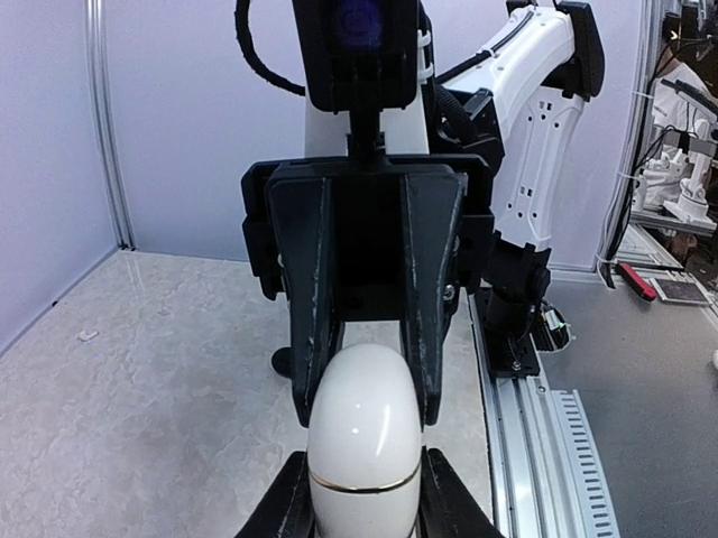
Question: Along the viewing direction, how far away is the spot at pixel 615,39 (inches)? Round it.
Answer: 19in

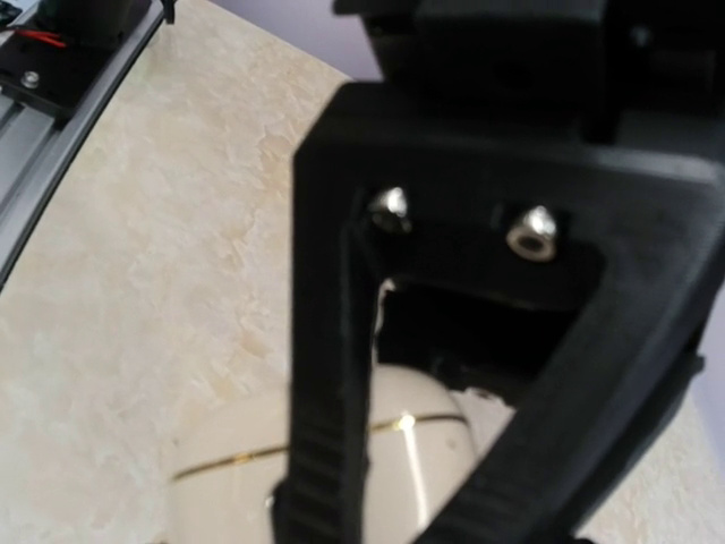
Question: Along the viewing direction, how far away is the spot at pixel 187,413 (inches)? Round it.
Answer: 11in

